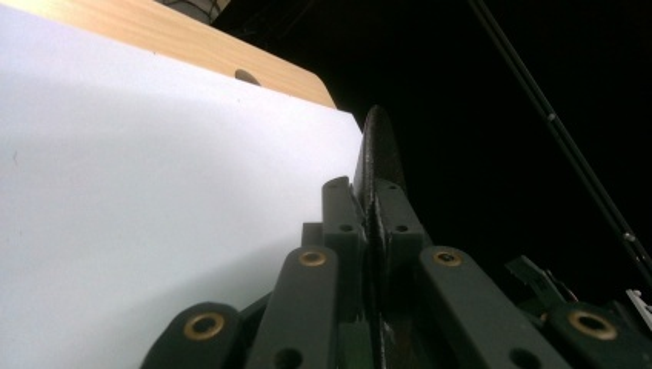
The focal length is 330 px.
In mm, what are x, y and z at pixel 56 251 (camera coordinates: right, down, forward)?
(-132, 33, 162)

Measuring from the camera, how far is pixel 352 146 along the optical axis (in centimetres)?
56.3

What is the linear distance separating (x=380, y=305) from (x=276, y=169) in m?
0.280

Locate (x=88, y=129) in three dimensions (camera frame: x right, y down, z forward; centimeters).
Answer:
(-14.7, -3.4, 20.5)

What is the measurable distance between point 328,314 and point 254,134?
311 millimetres

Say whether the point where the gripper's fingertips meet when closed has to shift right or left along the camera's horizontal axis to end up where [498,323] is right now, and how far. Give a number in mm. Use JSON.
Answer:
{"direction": "right", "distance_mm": 17}

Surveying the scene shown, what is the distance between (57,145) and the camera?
18.7 centimetres

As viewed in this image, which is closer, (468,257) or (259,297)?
(468,257)

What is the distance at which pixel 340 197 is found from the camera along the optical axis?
0.102m

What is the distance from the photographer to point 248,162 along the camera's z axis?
0.318m

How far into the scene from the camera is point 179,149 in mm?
256

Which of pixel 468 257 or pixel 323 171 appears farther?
pixel 323 171

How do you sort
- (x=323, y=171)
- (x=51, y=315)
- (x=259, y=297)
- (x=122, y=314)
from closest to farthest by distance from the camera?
(x=51, y=315), (x=122, y=314), (x=259, y=297), (x=323, y=171)

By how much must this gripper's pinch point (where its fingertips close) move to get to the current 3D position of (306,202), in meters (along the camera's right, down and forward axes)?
(-0.031, 0.012, 0.253)

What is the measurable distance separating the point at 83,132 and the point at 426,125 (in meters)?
1.179

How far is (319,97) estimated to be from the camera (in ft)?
2.020

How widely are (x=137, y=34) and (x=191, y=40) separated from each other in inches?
2.90

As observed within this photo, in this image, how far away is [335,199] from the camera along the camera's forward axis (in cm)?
10.0

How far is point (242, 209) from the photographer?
11.05 inches

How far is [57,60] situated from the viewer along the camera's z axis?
21.1cm

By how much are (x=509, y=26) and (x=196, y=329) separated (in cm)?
131.9

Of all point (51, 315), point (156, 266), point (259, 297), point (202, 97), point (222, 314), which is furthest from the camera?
point (202, 97)

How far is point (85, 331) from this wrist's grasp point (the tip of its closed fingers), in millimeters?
145

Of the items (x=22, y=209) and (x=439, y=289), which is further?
(x=22, y=209)

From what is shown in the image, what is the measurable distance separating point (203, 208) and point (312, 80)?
44.8 cm

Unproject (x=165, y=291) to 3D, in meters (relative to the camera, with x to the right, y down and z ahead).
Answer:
(-0.095, 0.063, 0.196)

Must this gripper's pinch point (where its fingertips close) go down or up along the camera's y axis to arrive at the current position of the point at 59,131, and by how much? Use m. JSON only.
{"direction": "up", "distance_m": 0.038}
